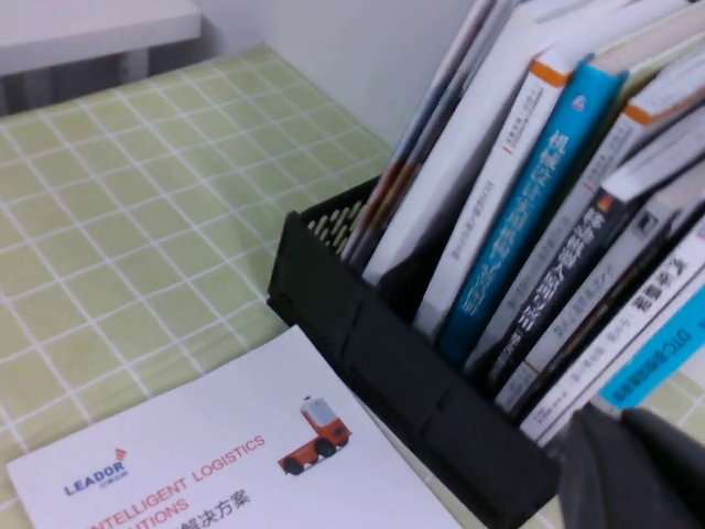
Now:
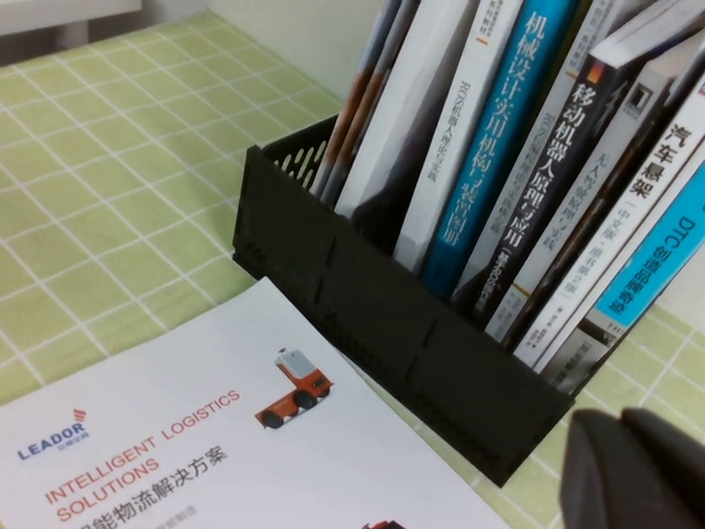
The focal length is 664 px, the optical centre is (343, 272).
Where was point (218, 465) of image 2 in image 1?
[242, 508]
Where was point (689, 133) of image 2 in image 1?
[686, 265]
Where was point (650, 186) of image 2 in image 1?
[649, 303]
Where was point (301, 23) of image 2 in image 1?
[347, 67]
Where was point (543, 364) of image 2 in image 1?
[547, 439]
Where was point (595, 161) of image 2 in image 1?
[603, 269]
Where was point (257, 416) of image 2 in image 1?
[280, 461]
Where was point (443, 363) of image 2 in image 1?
[454, 428]
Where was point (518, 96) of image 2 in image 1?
[538, 198]
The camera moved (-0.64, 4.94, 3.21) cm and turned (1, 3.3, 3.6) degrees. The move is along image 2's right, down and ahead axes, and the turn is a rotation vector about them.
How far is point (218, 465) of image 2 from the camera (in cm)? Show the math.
Match in image 1: (242, 508)
Lens distortion: small
Corrected for the turn = (242, 508) rotated by (-1, -3.3, -3.6) degrees = (217, 531)
Shift in y = 531 − 465 = 66 px
Pixels from centre = 531 − 272 = 259 px
Depth = (focal length × move down − pixels from centre × move ahead) ÷ shift = (664 × 4.94 − 259 × 3.21) ÷ 66 = (3280.16 − 831.39) ÷ 66 = 2448.77 ÷ 66 = 37.1 cm
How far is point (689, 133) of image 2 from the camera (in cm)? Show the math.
Match in image 1: (686, 265)
Lens distortion: small
Corrected for the turn = (686, 265) rotated by (-1, -3.3, -3.6) degrees = (638, 257)
Shift in y = 257 − 133 = 124 px
Pixels from centre = 257 − 272 = -15 px
Depth = (focal length × move down − pixels from centre × move ahead) ÷ shift = (664 × 4.94 − (-15) × 3.21) ÷ 124 = (3280.16 − (-48.15)) ÷ 124 = 3328.31 ÷ 124 = 26.8 cm
